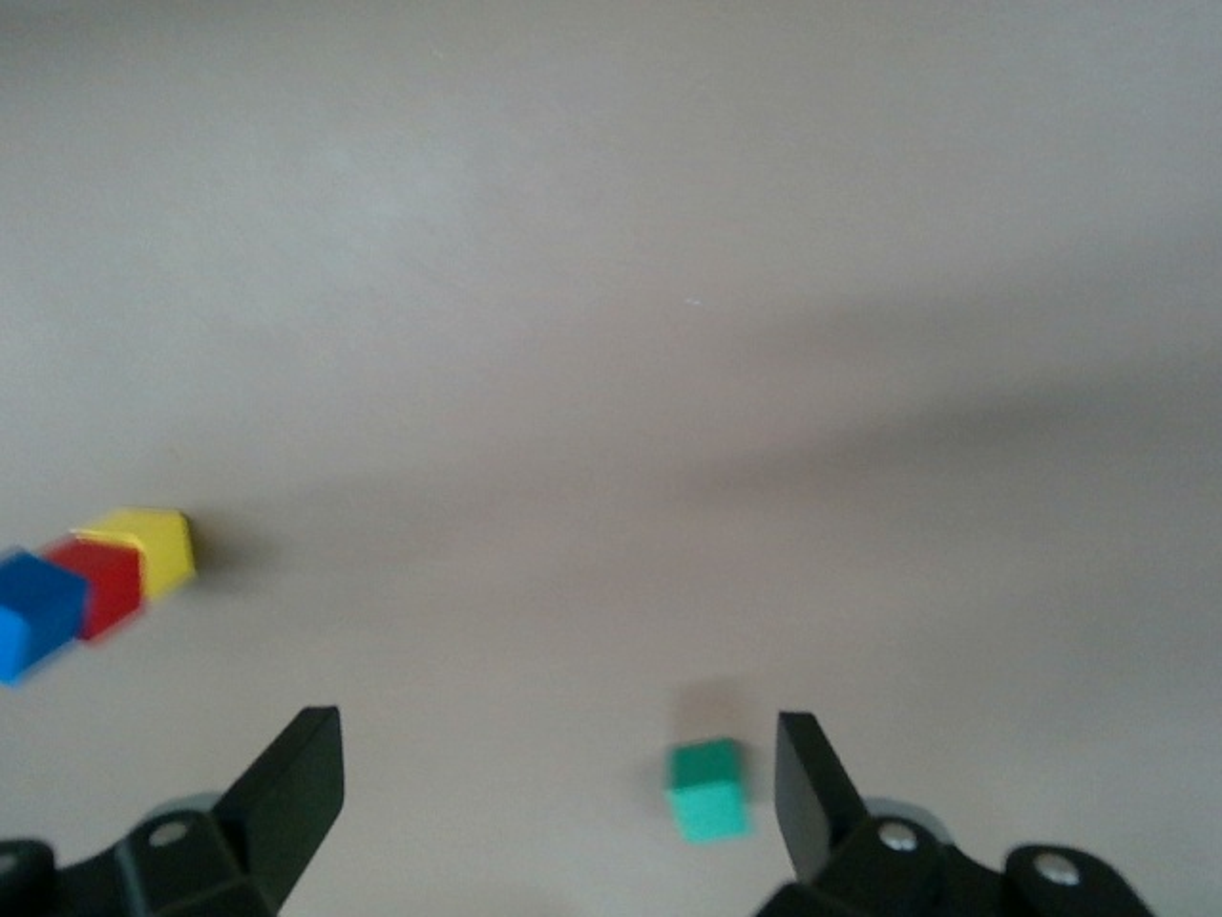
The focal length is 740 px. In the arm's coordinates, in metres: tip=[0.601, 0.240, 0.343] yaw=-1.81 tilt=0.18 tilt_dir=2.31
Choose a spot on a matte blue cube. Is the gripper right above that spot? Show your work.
Matte blue cube: at (707, 793)
Spot straight below the gripper: (647, 415)
Gap right in the image ≈ 0.045 m
Gap up in the image ≈ -0.265 m
Image right, in the arm's axes = (cos(yaw), sin(yaw)) = (cos(-1.81), sin(-1.81)) = (-0.237, -0.972)
Image up, in the arm's axes = (-sin(yaw), cos(yaw)) = (0.972, -0.237)
Move = gap right * image right + gap up * image up = 0.045 * (-0.237, -0.972) + (-0.265) * (0.972, -0.237) = (-0.268, 0.019) m
New position = tip + move = (0.601, 0.240) + (-0.268, 0.019) = (0.333, 0.259) m
Length of the move = sqrt((-0.268)^2 + 0.019^2) = 0.269 m
Lined up (within 0.02 m)? 0.269 >= 0.02, so no
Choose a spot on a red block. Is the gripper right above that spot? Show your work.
Red block: at (107, 568)
Spot straight below the gripper: (647, 415)
Gap right in the image ≈ -0.342 m
Gap up in the image ≈ -0.085 m
Image right, in the arm's axes = (cos(yaw), sin(yaw)) = (cos(-1.81), sin(-1.81)) = (-0.237, -0.972)
Image up, in the arm's axes = (-sin(yaw), cos(yaw)) = (0.972, -0.237)
Move = gap right * image right + gap up * image up = -0.342 * (-0.237, -0.972) + (-0.085) * (0.972, -0.237) = (-0.002, 0.353) m
New position = tip + move = (0.601, 0.240) + (-0.002, 0.353) = (0.599, 0.593) m
Length of the move = sqrt((-0.002)^2 + 0.353^2) = 0.353 m
Lined up (within 0.02 m)? 0.353 >= 0.02, so no
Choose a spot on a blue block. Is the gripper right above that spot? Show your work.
Blue block: at (41, 593)
Spot straight below the gripper: (647, 415)
Gap right in the image ≈ -0.349 m
Gap up in the image ≈ -0.084 m
Image right, in the arm's axes = (cos(yaw), sin(yaw)) = (cos(-1.81), sin(-1.81)) = (-0.237, -0.972)
Image up, in the arm's axes = (-sin(yaw), cos(yaw)) = (0.972, -0.237)
Move = gap right * image right + gap up * image up = -0.349 * (-0.237, -0.972) + (-0.084) * (0.972, -0.237) = (0.001, 0.359) m
New position = tip + move = (0.601, 0.240) + (0.001, 0.359) = (0.602, 0.599) m
Length of the move = sqrt(0.001^2 + 0.359^2) = 0.359 m
Lined up (within 0.02 m)? 0.359 >= 0.02, so no
